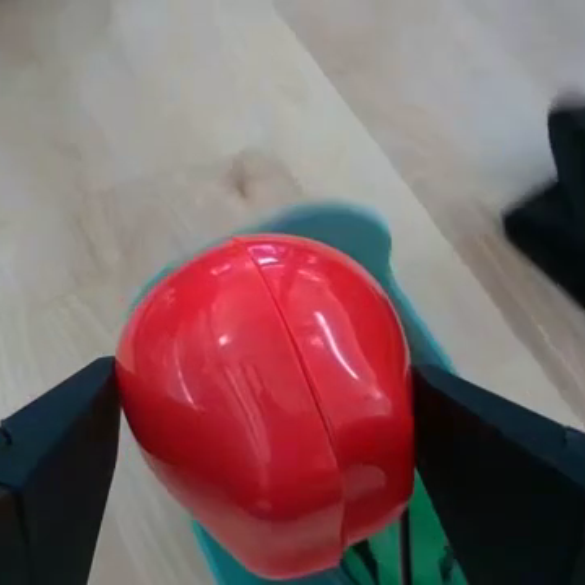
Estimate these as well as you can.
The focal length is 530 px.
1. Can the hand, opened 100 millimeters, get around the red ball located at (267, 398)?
yes
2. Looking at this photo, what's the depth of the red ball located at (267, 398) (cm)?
Maybe 8.4 centimeters.
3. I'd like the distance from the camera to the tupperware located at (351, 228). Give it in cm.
Around 25.2 centimeters.
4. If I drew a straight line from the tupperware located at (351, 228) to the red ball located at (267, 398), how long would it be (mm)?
Estimated: 184 millimeters.
